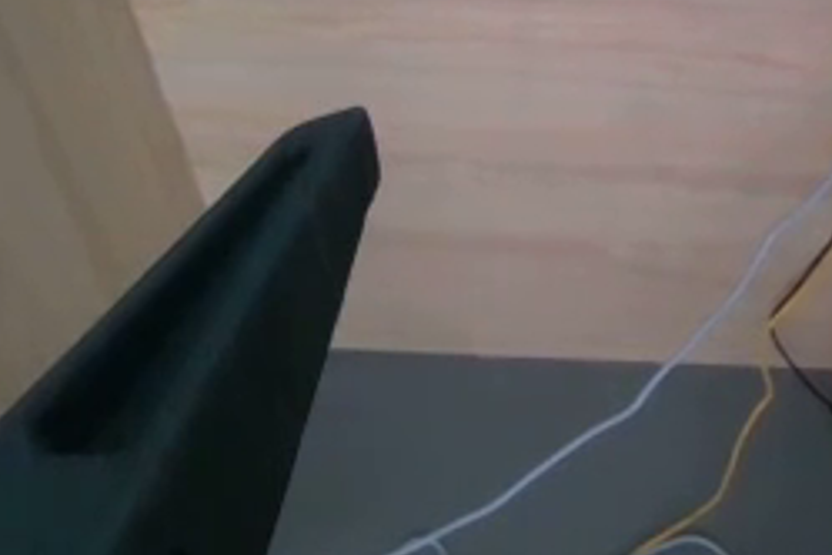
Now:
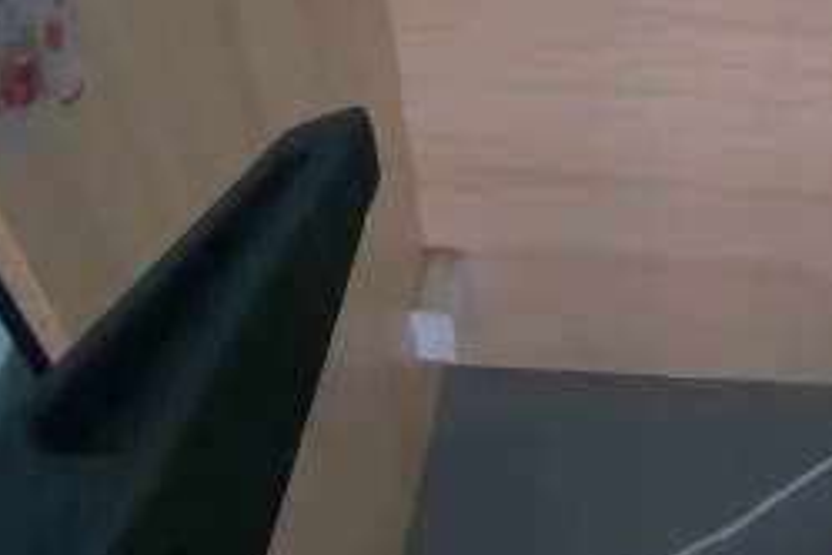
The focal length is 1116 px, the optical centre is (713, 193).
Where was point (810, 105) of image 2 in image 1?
[554, 76]
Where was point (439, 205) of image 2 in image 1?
[214, 181]
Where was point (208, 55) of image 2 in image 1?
out of view
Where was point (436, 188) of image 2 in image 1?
[202, 167]
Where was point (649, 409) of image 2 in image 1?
[458, 386]
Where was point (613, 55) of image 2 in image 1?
[348, 27]
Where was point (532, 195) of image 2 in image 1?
hidden
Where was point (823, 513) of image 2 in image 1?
[619, 488]
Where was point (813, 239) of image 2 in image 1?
[590, 213]
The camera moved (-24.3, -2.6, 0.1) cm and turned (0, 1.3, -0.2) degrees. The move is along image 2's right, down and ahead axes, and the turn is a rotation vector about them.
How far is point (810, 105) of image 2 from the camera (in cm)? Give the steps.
In image 1: (554, 76)
Lens distortion: small
Corrected for the turn = (554, 76) rotated by (0, -1.3, 0.2) degrees = (528, 75)
Shift in x = 528 - 810 = -282 px
Pixels from centre = 528 - 713 = -185 px
Depth = (focal length * move right - pixels from centre * move ahead) / shift = (1116 * (-24.3) - (-185) * 0.1) / (-282) = (-27118.8 - (-18.5)) / (-282) = -27100.3 / (-282) = 96.1 cm
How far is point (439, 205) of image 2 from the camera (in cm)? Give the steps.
In image 1: (214, 181)
Lens distortion: small
Corrected for the turn = (214, 181) rotated by (0, -1.3, 0.2) degrees = (183, 179)
Shift in x = 183 - 439 = -256 px
Pixels from centre = 183 - 713 = -530 px
Depth = (focal length * move right - pixels from centre * move ahead) / shift = (1116 * (-24.3) - (-530) * 0.1) / (-256) = (-27118.8 - (-53)) / (-256) = -27065.8 / (-256) = 105.7 cm
